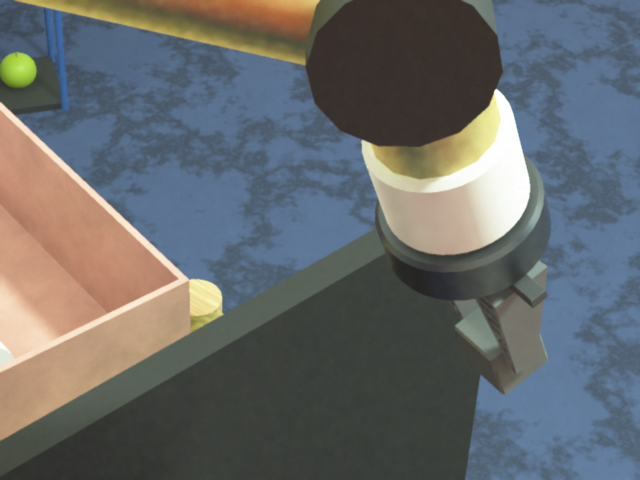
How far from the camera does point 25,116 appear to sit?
306.8 centimetres

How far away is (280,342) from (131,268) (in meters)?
0.361

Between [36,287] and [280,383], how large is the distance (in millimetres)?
465

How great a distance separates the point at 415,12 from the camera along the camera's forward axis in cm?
58.5

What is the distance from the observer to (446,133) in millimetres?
621

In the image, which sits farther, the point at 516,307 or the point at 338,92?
the point at 516,307

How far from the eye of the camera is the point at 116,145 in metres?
3.010

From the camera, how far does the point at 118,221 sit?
1222 millimetres

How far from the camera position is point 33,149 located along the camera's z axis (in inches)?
51.22

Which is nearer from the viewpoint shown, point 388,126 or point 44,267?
point 388,126

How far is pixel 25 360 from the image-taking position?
1106 mm

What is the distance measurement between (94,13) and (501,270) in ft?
0.699

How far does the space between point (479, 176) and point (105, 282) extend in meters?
0.673

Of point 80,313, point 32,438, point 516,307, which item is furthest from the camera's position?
point 80,313

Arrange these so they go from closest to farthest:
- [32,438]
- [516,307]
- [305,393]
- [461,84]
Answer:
[461,84] < [516,307] < [32,438] < [305,393]

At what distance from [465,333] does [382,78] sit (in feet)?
0.755

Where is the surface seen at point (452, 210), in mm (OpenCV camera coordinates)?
(56, -13, 676)

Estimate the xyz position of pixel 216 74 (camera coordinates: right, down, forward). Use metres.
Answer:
(-0.209, -0.333, 3.198)

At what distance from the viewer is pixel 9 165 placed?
1.358 metres

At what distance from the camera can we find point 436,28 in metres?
0.589

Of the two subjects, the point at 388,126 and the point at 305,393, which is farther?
the point at 305,393

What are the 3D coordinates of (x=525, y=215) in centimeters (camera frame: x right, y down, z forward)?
(9.1, -1.1, 70.6)

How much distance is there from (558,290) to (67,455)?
200.3 centimetres
